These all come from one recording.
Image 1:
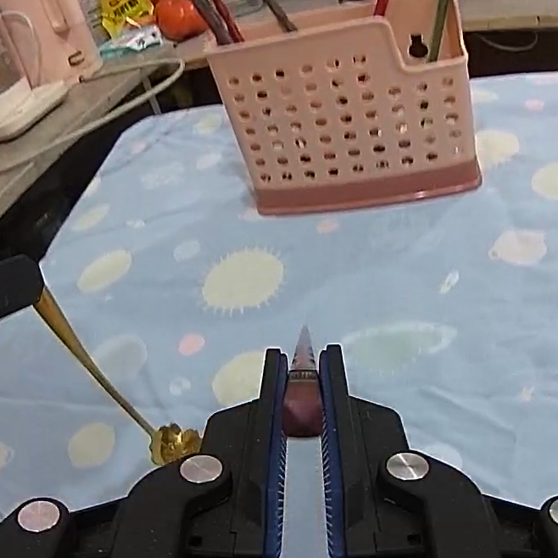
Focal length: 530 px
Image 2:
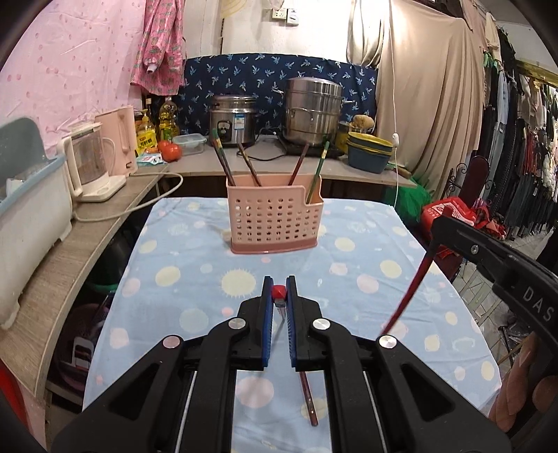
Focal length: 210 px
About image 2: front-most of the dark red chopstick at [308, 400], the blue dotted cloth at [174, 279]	dark red chopstick
